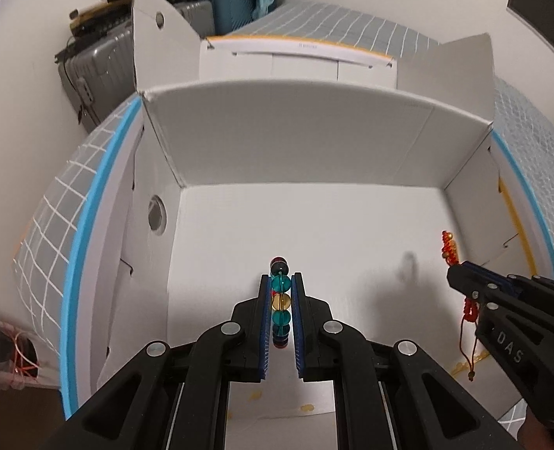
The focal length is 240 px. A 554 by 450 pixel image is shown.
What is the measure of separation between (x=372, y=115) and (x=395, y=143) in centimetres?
4.4

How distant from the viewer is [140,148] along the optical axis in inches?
5.71

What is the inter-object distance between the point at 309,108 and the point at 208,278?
16.1cm

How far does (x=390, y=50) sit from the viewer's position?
560 millimetres

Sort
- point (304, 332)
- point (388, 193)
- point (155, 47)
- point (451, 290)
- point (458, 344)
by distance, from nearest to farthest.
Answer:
point (304, 332) → point (155, 47) → point (458, 344) → point (451, 290) → point (388, 193)

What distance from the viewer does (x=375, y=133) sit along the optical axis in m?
0.187

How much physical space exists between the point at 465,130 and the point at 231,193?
0.251 m

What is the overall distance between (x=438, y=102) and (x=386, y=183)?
0.376ft

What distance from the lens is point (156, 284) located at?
0.170 meters

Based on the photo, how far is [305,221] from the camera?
0.744 feet

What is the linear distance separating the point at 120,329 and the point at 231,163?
0.541 feet

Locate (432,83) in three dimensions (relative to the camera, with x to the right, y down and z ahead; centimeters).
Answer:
(22.2, -20.4, 24.7)

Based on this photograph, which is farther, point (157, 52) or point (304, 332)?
point (157, 52)

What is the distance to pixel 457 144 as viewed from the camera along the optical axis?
18.9cm

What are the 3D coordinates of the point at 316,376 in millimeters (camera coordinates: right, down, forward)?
(12, 46, 62)

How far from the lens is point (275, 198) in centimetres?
23.7

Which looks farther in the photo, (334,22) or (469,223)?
(334,22)

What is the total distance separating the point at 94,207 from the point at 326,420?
0.219 m

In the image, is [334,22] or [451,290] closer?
[451,290]

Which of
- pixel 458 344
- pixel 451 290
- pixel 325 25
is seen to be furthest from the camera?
pixel 325 25

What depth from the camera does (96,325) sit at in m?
0.087

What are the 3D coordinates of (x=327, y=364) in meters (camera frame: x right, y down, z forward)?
(0.015, 0.041, 0.061)

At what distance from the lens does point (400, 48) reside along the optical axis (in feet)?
1.854
